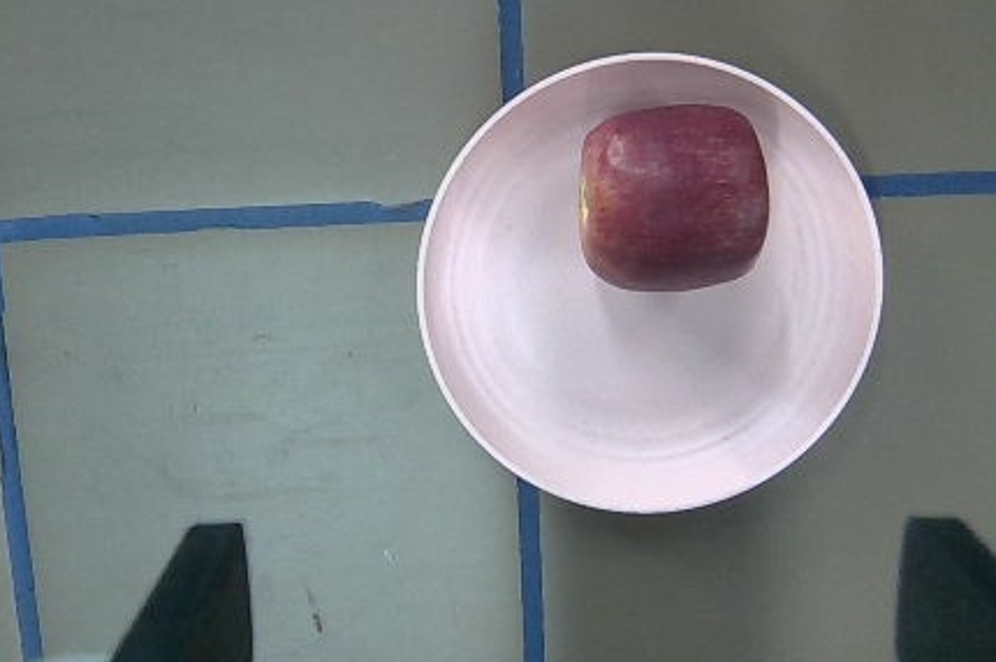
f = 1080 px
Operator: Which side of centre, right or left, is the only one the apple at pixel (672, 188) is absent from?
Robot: left
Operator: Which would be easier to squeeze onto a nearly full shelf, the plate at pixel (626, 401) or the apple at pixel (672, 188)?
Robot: the apple
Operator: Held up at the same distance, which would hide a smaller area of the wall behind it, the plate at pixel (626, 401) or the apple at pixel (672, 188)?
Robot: the apple
